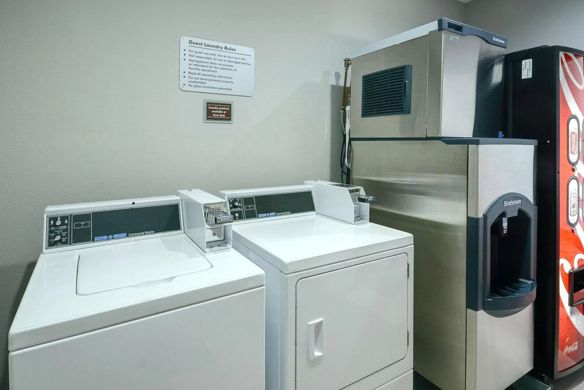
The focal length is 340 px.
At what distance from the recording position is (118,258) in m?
1.25

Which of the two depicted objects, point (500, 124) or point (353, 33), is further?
point (353, 33)

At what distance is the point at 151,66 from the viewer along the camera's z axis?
1.69 meters

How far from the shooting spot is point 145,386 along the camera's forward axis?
3.01ft

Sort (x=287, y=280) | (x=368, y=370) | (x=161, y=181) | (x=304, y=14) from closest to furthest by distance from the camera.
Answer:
(x=287, y=280), (x=368, y=370), (x=161, y=181), (x=304, y=14)

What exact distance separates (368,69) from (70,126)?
5.14 feet

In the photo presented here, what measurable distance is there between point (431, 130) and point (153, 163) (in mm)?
1391

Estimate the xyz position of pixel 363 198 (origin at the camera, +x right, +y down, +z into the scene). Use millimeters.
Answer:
(360, 18, 1725)

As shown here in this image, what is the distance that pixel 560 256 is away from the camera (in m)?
1.82

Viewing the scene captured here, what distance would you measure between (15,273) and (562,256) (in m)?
2.67

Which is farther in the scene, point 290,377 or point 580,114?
point 580,114

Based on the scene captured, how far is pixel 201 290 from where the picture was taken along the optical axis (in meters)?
0.98

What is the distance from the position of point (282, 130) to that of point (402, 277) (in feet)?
3.69

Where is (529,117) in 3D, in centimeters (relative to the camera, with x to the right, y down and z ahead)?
(131, -43, 186)

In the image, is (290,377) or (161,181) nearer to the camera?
(290,377)

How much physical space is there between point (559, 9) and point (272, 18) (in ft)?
7.03

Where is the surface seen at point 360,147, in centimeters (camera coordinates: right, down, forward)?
(42, -29, 210)

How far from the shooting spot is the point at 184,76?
177 cm

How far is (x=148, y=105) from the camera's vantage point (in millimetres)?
1702

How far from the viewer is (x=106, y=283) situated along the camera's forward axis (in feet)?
3.36

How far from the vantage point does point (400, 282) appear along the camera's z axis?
1453mm

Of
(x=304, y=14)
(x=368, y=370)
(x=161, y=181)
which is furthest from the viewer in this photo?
(x=304, y=14)

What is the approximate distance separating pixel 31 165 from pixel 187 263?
91cm
